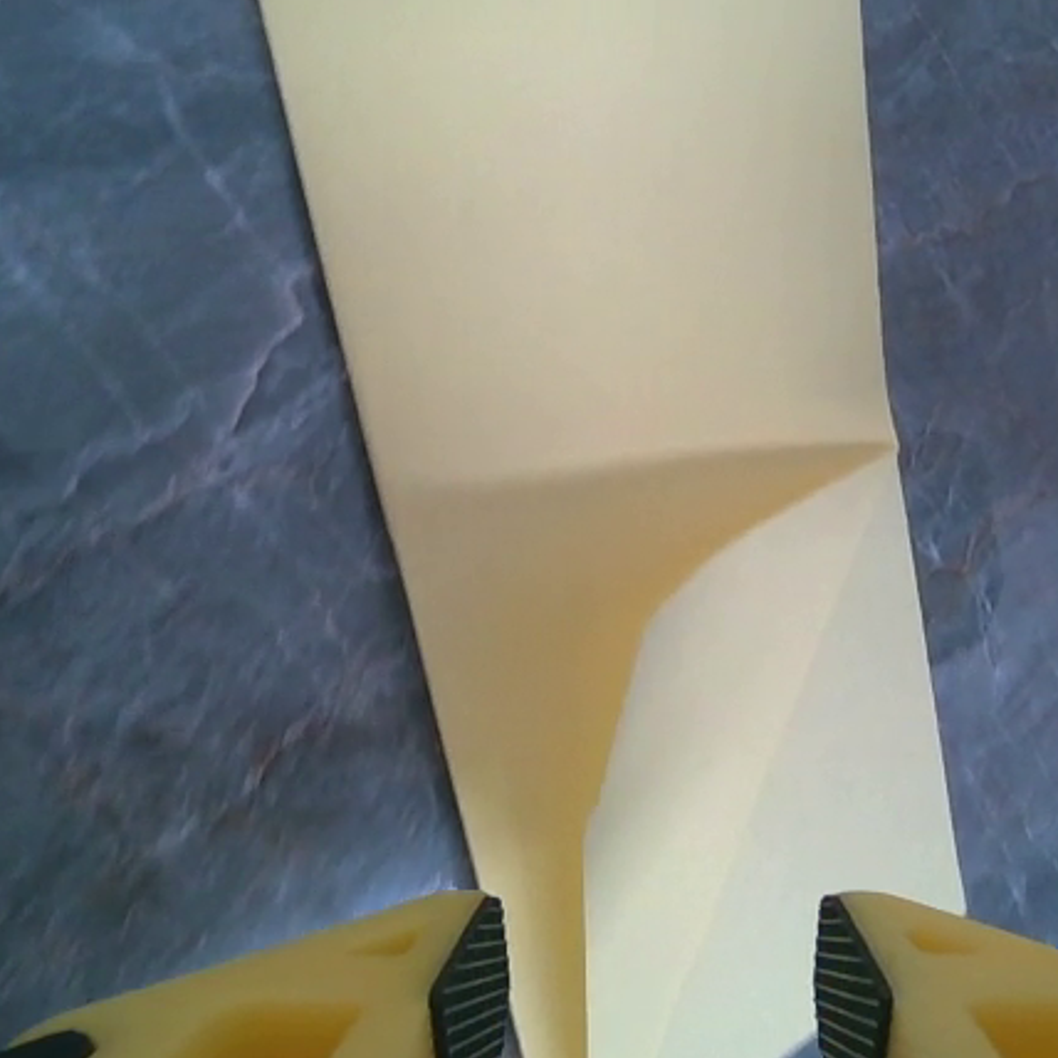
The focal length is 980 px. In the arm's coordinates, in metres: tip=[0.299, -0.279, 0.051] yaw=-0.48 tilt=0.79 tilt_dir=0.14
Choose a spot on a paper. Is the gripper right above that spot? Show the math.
Paper: pixel (592, 208)
Where the gripper would land: (474, 847)
Gap right in the picture ≈ 0.019 m
Gap up in the picture ≈ 0.083 m
Picture right, in the arm's axes = (cos(yaw), sin(yaw)) = (cos(-0.48), sin(-0.48)) = (0.887, -0.462)
Picture up, in the arm's axes = (-sin(yaw), cos(yaw)) = (0.462, 0.887)
Move = gap right · picture right + gap up · picture up = 0.019 · (0.887, -0.462) + 0.083 · (0.462, 0.887) = (0.055, 0.065) m
New position = tip + move = (0.299, -0.279) + (0.055, 0.065) = (0.354, -0.214) m
Distance to move = √(0.055² + 0.065²) = 0.085 m
Lined up (within 0.02 m)? 0.085 ≥ 0.02, so no
